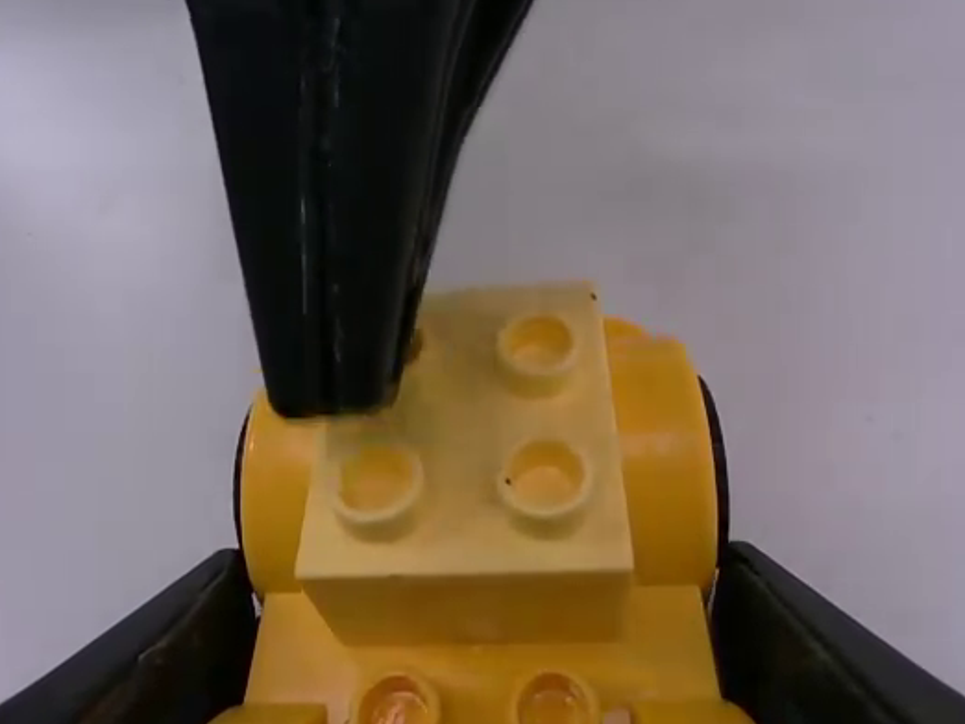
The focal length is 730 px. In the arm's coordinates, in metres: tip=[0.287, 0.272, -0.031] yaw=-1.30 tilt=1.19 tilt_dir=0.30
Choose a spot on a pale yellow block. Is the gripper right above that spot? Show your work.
Pale yellow block: pixel (468, 518)
Spot straight below the gripper: (486, 588)
Gap right in the picture ≈ -0.001 m
Gap up in the picture ≈ -0.003 m
Picture right, in the arm's axes = (cos(yaw), sin(yaw)) = (cos(-1.30), sin(-1.30)) = (0.267, -0.964)
Picture up, in the arm's axes = (-sin(yaw), cos(yaw)) = (0.964, 0.267)
Move = gap right · picture right + gap up · picture up = -0.001 · (0.267, -0.964) + (-0.003) · (0.964, 0.267) = (-0.003, 0.000) m
Target = tip + move = (0.287, 0.272) + (-0.003, 0.000) = (0.284, 0.272) m
Distance to move = √((-0.003)² + 0.000²) = 0.003 m
Lined up (within 0.02 m)? 0.003 < 0.02, so yes
